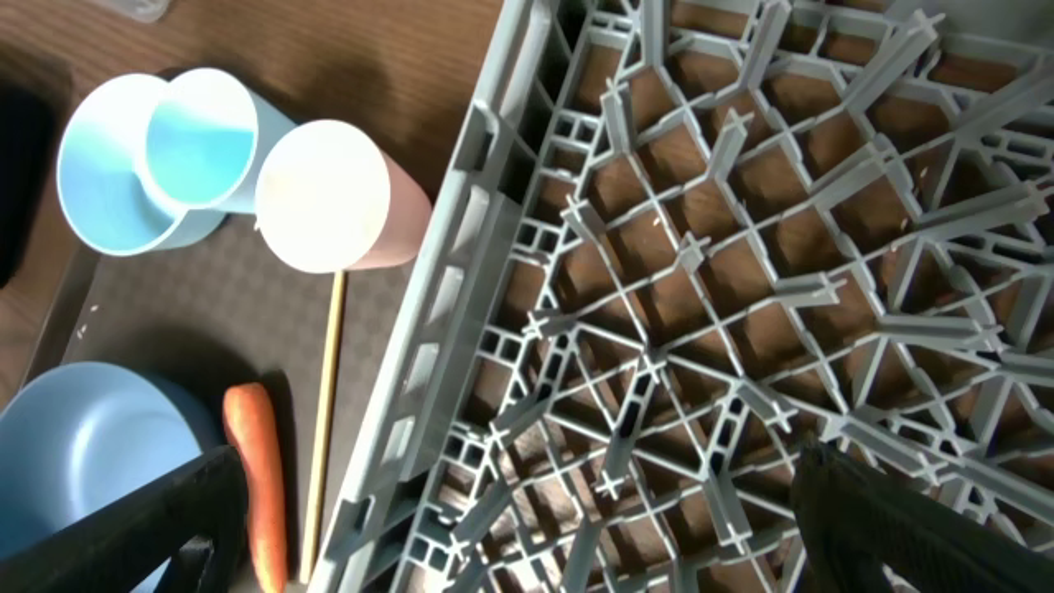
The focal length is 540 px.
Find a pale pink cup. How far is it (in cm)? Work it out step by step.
Location: (341, 205)
Opposite edges: (284, 261), (388, 157)
Span in pixels = sqrt((388 - 284)**2 + (261 - 157)**2) = 147 px
True span ~ 7.5 cm
Depth = focal length * true span / span in pixels = 540 * 7.5 / 147 = 27.6 cm
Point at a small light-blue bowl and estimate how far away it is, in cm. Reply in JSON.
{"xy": [104, 427], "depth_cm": 39.6}
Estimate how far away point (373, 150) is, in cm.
27.0
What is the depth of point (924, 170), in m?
0.271
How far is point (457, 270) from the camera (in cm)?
26.3
